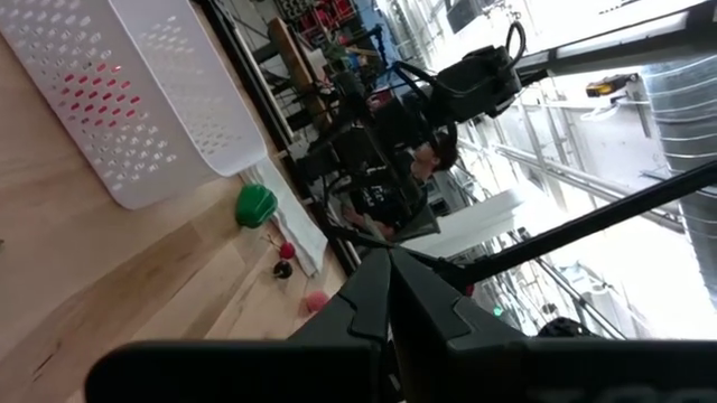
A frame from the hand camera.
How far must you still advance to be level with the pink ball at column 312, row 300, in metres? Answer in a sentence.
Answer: Only counting the approach direction, the pink ball at column 312, row 300 is forward of the fingertip plane by 0.351 meters.
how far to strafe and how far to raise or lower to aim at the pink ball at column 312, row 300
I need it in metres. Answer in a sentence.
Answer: In its own frame, the gripper should go toward the pink ball at column 312, row 300 by 0.082 meters left and 0.255 meters down.
